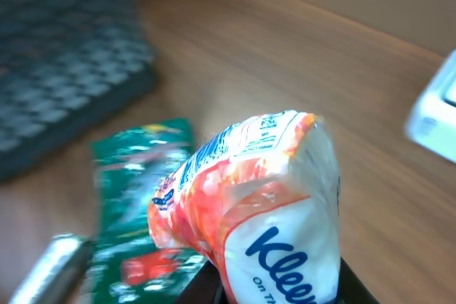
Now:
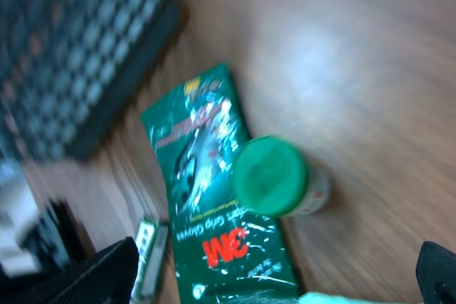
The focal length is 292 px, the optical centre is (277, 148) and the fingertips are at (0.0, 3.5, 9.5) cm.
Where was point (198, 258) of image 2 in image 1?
[117, 276]
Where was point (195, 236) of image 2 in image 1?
[121, 253]
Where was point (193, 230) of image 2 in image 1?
[119, 247]
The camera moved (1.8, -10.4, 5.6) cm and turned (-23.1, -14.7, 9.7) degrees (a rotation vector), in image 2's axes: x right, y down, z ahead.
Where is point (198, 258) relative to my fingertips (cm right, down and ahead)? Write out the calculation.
Same point in image 1: (117, 276)
Lens distortion: small
Corrected for the turn = (117, 276) rotated by (23.1, 14.7, -9.7) degrees = (224, 160)
Parallax in y = 160 − 258 = -98 px
Pixels from centre = 160 − 148 = 12 px
Depth = (focal length × move down − pixels from centre × move ahead) ÷ parallax = (292 × (-10.4) − 12 × 5.6) ÷ (-98) = (-3036.8 − 67.2) ÷ (-98) = -3104 ÷ (-98) = 31.7 cm
Right of the camera = (x − centre x) × depth ÷ focal length = (198 − 277) × 31.7 ÷ 292 = -8.6 cm
Down from the camera = (y − centre y) × depth ÷ focal length = (258 − 148) × 31.7 ÷ 292 = 11.9 cm
From the fingertips = (right, down, depth) − fingertips = (-8.6, 11.9, 31.7) − (0.0, 3.5, 9.5) = (-8.6, 8.4, 22.2) cm
Between the fingers? no
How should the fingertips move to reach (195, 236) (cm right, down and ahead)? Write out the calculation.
Same point in image 1: (121, 253)
Lens distortion: small
Corrected for the turn = (121, 253) rotated by (23.1, 14.7, -9.7) degrees = (222, 143)
Parallax in y = 143 − 236 = -93 px
Pixels from centre = 143 − 148 = -5 px
Depth = (focal length × move down − pixels from centre × move ahead) ÷ parallax = (292 × (-10.4) − (-5) × 5.6) ÷ (-93) = (-3036.8 − (-28)) ÷ (-93) = -3008.8 ÷ (-93) = 32.4 cm
Right of the camera = (x − centre x) × depth ÷ focal length = (195 − 277) × 32.4 ÷ 292 = -9.1 cm
Down from the camera = (y − centre y) × depth ÷ focal length = (236 − 148) × 32.4 ÷ 292 = 9.8 cm
From the fingertips = (right, down, depth) − fingertips = (-9.1, 9.8, 32.4) − (0.0, 3.5, 9.5) = (-9.1, 6.3, 22.9) cm
Between the fingers? no
